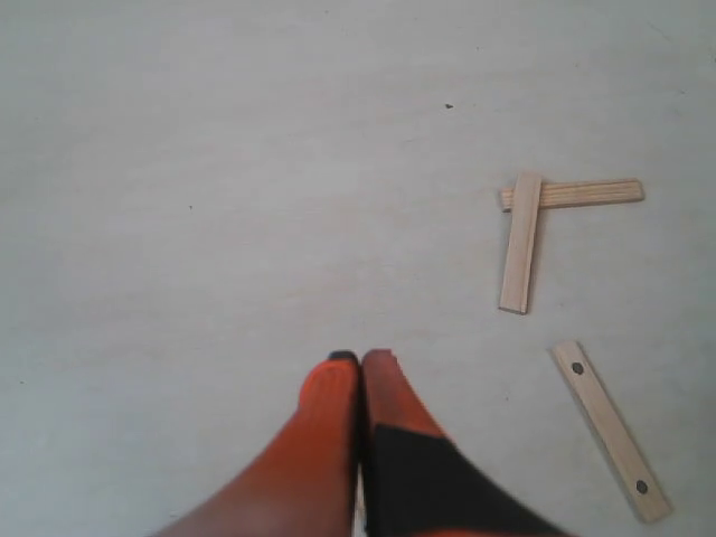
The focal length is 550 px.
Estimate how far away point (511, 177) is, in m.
0.434
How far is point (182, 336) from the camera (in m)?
0.358
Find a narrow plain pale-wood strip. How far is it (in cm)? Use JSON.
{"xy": [650, 502], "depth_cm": 33.2}
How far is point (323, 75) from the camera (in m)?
0.469
